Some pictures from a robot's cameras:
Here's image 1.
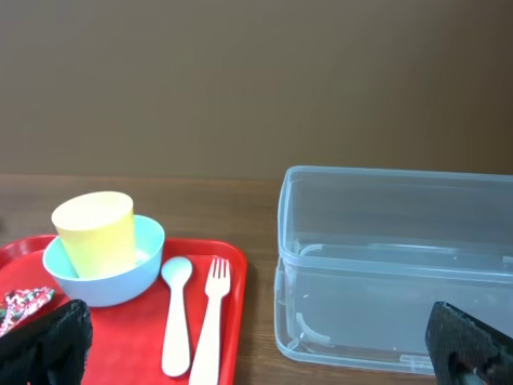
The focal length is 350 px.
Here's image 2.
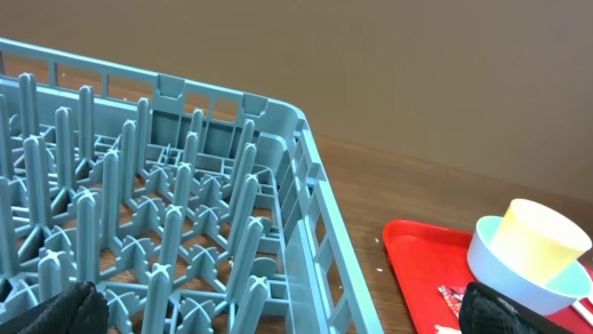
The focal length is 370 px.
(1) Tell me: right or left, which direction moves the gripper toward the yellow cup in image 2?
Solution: Right
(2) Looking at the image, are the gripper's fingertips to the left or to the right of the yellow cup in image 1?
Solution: Right
